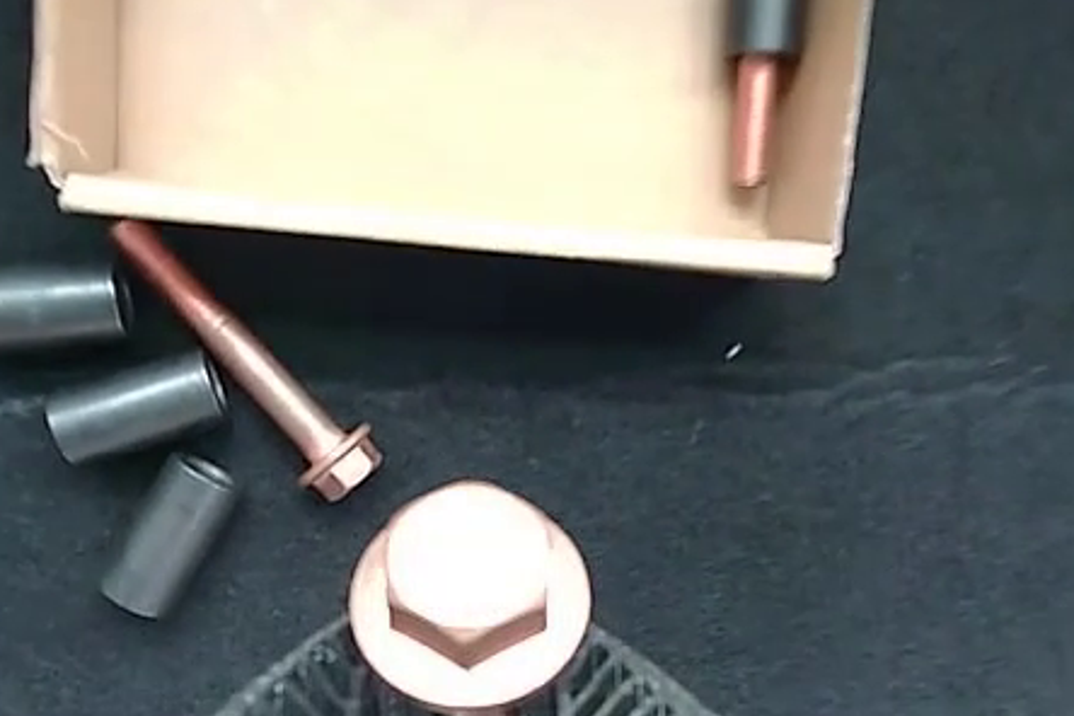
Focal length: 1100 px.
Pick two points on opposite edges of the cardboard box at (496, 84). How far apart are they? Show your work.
Physical span ≈ 15.1 cm
Endpoints: (32, 70), (861, 95)
Span in pixels = sqrt((861 - 32)^2 + (95 - 70)^2) = 829 px
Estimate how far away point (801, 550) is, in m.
0.261
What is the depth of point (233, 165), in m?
0.228
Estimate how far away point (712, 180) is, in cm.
24.2
